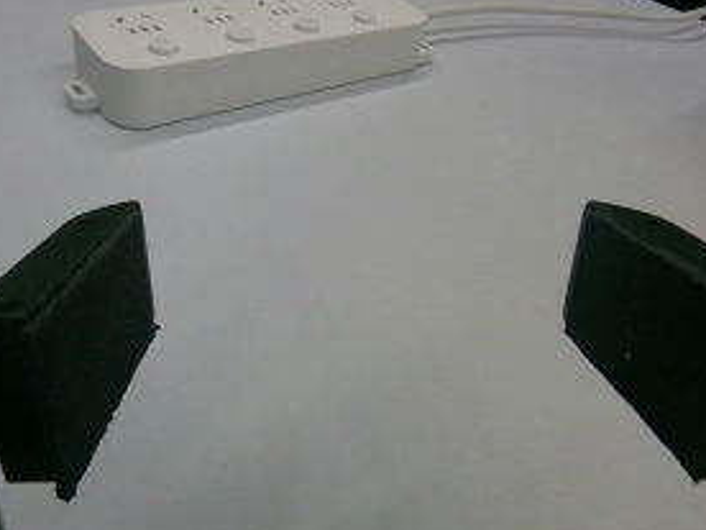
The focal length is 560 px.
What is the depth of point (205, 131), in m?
0.28
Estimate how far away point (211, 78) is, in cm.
27.0
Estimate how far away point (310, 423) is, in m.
0.17
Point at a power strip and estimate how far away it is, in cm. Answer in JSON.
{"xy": [177, 60], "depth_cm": 25.7}
